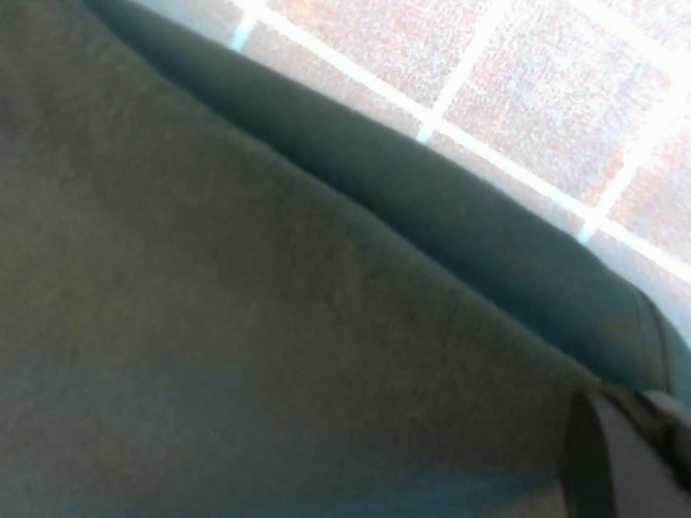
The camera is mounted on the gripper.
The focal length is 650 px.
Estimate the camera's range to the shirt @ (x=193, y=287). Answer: 153 millimeters.
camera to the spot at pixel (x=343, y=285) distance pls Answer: 149 millimeters.
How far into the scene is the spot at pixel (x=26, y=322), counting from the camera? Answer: 157 millimeters.
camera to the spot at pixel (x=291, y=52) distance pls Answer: 154 millimeters.
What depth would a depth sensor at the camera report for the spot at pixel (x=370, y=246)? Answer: 148 millimeters.
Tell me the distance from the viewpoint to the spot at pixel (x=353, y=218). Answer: 149 millimeters.
